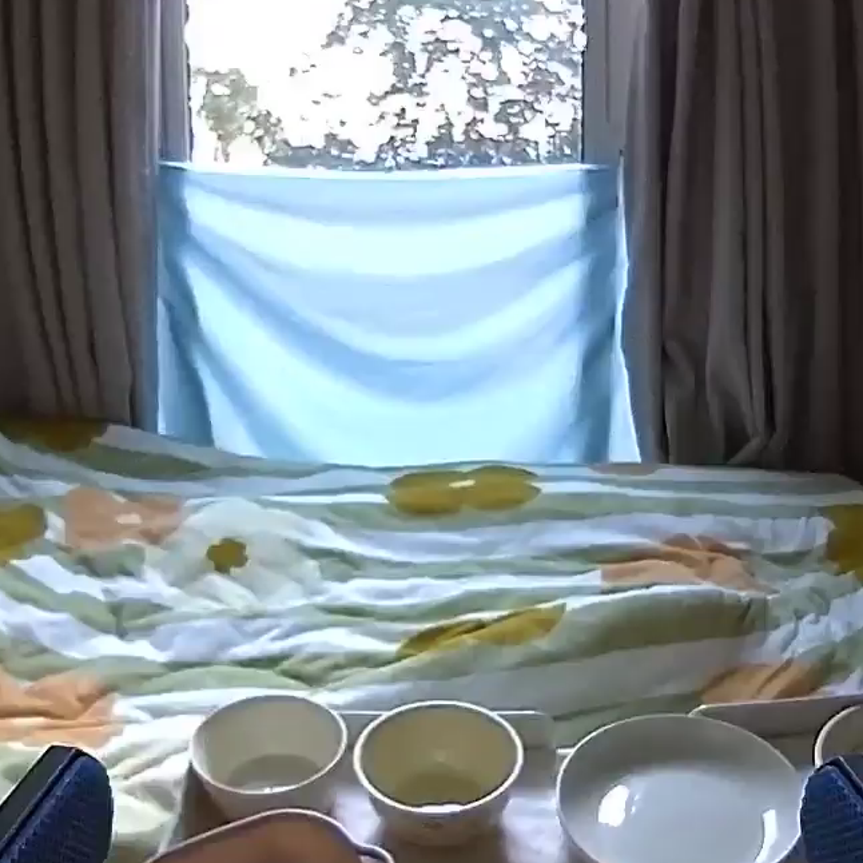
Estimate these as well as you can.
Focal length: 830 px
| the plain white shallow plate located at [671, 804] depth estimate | 62.6 centimetres |
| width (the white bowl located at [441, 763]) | 12.9 centimetres |
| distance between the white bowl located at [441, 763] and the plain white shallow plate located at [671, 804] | 19.1 centimetres |
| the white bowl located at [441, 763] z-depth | 64.9 centimetres |
